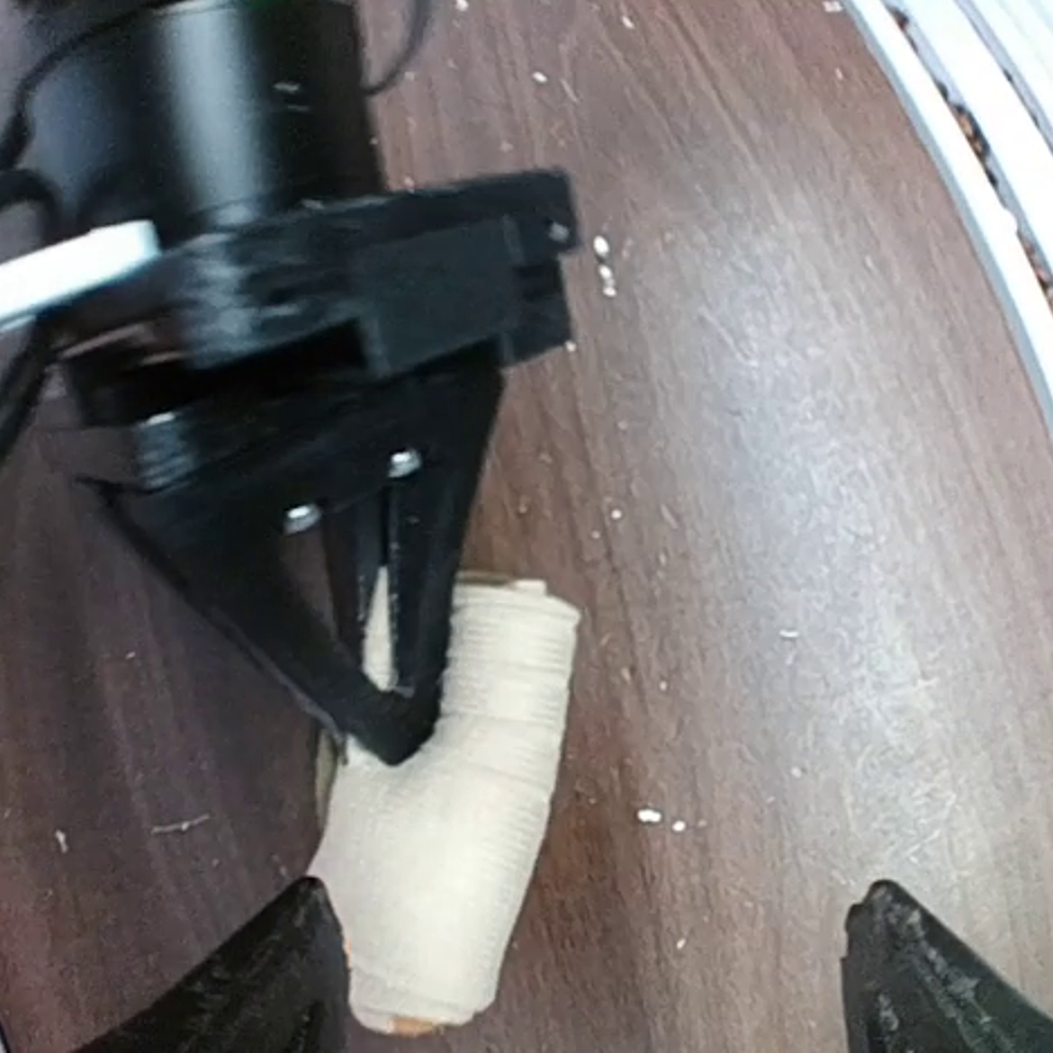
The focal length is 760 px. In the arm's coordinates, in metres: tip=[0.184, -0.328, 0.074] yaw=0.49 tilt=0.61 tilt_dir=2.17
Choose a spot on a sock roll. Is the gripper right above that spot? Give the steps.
Sock roll: at (451, 842)
Spot straight below the gripper: (617, 828)
Gap right in the picture: about -0.029 m
Gap up in the picture: about 0.003 m
Picture right, in the arm's axes = (cos(yaw), sin(yaw)) = (cos(0.49), sin(0.49)) = (0.882, 0.471)
Picture up, in the arm's axes = (-sin(yaw), cos(yaw)) = (-0.471, 0.882)
Move = gap right * picture right + gap up * picture up = -0.029 * (0.882, 0.471) + 0.003 * (-0.471, 0.882) = (-0.027, -0.011) m
New position = tip + move = (0.184, -0.328) + (-0.027, -0.011) = (0.157, -0.339) m
Distance to move = sqrt((-0.027)^2 + (-0.011)^2) = 0.029 m
Lined up (within 0.02 m)? 0.029 >= 0.02, so no
